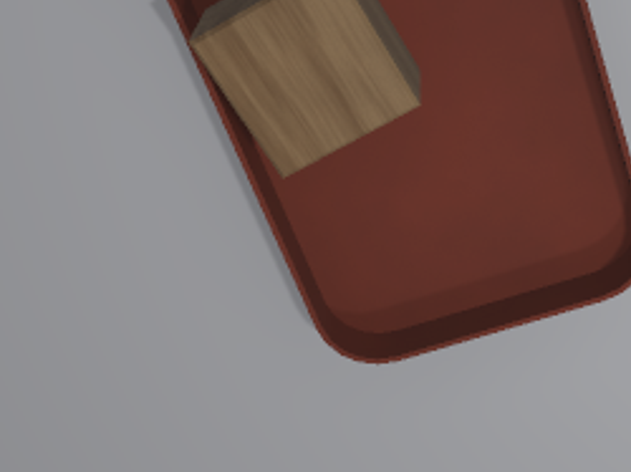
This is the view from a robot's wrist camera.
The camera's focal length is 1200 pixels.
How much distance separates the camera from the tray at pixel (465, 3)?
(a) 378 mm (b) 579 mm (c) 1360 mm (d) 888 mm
(a) 378 mm
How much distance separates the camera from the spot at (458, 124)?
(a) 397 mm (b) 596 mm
(a) 397 mm
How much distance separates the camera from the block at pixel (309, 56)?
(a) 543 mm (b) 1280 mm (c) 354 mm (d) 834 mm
(c) 354 mm
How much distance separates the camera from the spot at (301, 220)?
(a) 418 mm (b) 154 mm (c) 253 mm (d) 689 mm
(a) 418 mm
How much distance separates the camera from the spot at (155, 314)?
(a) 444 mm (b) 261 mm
(a) 444 mm
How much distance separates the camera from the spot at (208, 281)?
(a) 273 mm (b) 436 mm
(b) 436 mm
